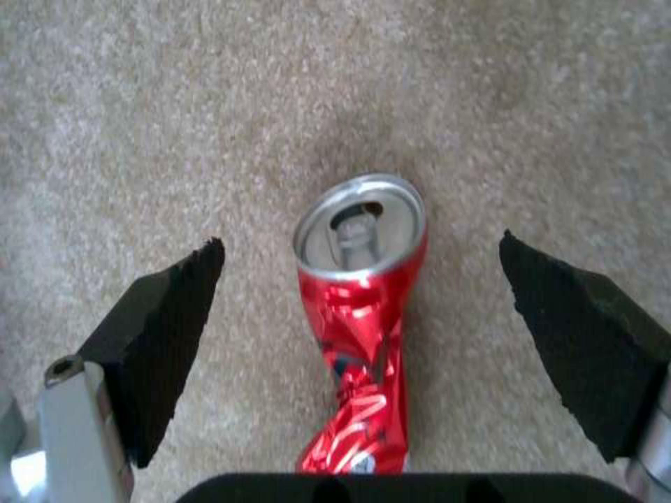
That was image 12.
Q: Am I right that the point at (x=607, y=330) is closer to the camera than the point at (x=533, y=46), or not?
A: Yes
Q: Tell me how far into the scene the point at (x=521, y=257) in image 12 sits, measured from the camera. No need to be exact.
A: 110 millimetres
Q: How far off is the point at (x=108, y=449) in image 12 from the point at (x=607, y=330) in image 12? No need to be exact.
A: 107 millimetres
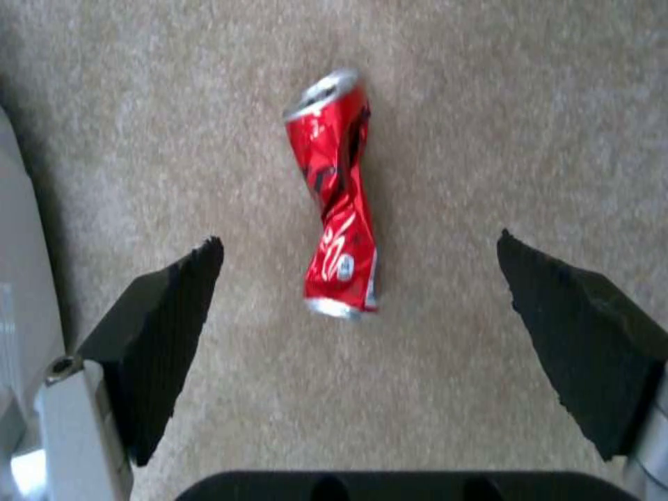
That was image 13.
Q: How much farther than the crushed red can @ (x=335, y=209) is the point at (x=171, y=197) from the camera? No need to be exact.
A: 67 millimetres
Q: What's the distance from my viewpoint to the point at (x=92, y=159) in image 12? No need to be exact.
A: 195 millimetres
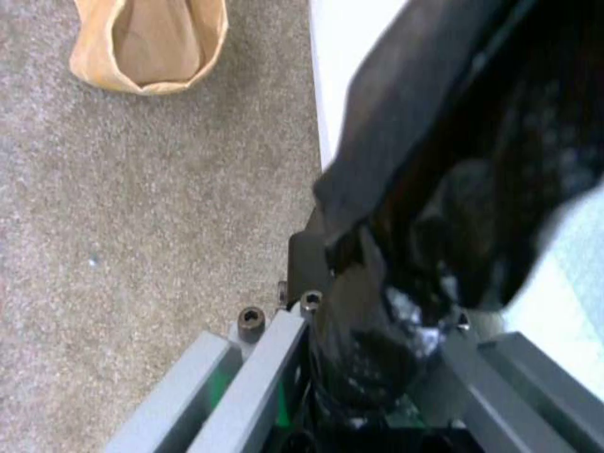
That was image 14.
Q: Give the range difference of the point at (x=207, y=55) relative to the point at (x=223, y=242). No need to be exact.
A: -53 millimetres
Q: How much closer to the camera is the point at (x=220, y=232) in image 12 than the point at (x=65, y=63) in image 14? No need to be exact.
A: 31 millimetres
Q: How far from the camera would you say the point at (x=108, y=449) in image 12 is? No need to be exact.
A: 63 millimetres
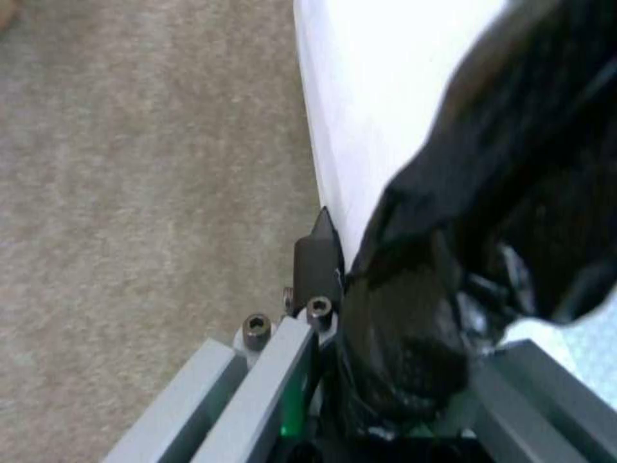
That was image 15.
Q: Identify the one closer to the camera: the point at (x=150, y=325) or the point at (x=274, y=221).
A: The point at (x=150, y=325)
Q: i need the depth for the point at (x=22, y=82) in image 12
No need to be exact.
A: 192 millimetres
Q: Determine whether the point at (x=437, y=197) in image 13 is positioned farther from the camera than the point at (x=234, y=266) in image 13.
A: No
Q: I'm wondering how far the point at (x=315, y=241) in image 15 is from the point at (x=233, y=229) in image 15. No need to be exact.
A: 163 millimetres
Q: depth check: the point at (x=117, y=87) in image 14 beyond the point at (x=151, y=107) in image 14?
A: No
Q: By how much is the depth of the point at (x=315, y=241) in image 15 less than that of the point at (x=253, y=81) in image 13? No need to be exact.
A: 134 millimetres
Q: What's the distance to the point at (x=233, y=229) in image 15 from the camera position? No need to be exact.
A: 274 millimetres
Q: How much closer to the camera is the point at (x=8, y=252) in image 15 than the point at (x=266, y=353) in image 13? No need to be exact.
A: 98 millimetres
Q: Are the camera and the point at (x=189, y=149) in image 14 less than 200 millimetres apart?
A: No
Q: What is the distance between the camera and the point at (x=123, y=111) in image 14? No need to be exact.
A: 234 millimetres
